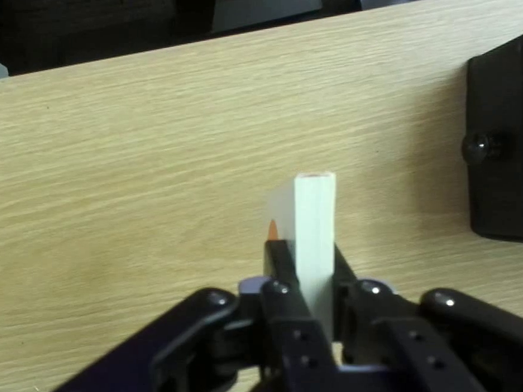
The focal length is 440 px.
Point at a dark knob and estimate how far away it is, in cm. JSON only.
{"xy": [480, 147], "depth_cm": 29.3}
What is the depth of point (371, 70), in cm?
32.5
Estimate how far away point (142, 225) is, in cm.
32.0
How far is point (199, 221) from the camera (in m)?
0.323
